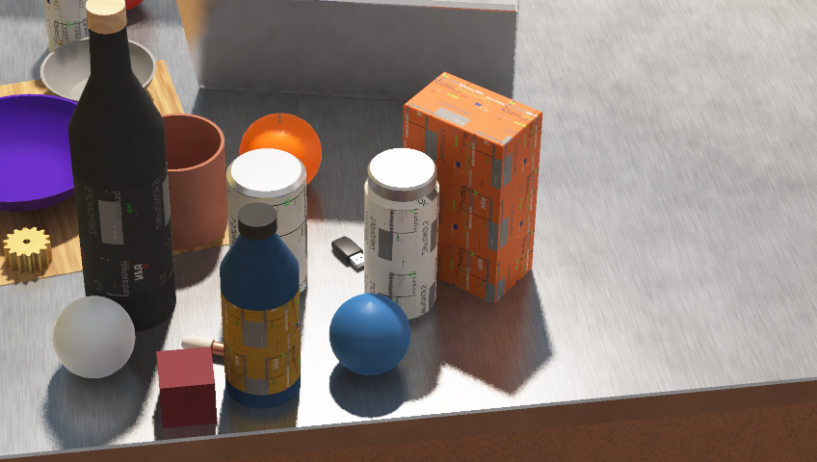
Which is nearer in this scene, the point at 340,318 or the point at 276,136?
the point at 340,318

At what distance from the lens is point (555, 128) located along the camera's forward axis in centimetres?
201.0

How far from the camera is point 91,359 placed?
169.2cm

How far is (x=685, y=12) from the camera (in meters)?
2.17

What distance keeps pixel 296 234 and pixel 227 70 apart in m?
0.30

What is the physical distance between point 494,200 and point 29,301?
407mm

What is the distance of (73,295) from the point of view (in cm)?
181.1

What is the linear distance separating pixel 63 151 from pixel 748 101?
65.5 cm

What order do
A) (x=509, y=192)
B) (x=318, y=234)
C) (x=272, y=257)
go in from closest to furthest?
1. (x=272, y=257)
2. (x=509, y=192)
3. (x=318, y=234)

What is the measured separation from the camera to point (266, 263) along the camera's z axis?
5.338 feet

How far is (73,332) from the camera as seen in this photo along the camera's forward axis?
5.545 ft

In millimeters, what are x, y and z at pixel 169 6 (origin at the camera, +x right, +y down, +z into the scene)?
(-244, -229, 2163)

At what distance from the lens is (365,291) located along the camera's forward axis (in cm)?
179.3

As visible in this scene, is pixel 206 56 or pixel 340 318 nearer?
pixel 340 318

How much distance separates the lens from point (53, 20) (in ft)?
6.75

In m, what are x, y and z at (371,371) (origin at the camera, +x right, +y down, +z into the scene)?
(-0.030, 0.113, 1.712)

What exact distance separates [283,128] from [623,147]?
12.92 inches
